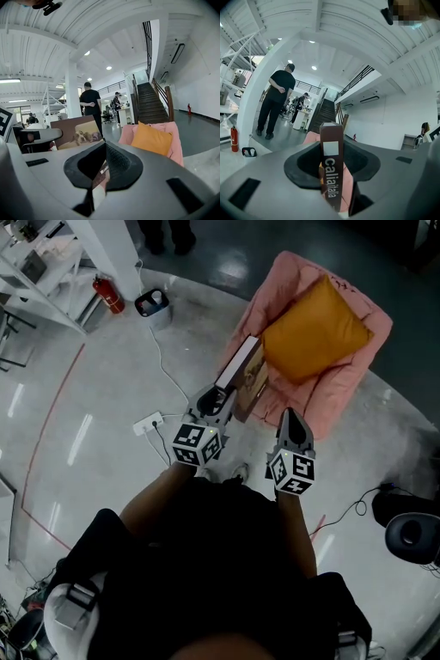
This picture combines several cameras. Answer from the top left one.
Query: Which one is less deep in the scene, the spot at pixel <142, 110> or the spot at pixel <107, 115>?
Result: The spot at pixel <142, 110>
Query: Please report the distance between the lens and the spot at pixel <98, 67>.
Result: 5.22m
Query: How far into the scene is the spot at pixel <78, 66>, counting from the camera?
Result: 4.39m
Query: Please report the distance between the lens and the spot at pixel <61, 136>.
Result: 0.14m
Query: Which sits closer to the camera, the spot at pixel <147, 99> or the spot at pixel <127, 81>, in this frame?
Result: The spot at pixel <127, 81>
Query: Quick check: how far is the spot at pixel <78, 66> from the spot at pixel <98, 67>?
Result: 1.78m
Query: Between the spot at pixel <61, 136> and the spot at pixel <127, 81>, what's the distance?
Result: 3.05m
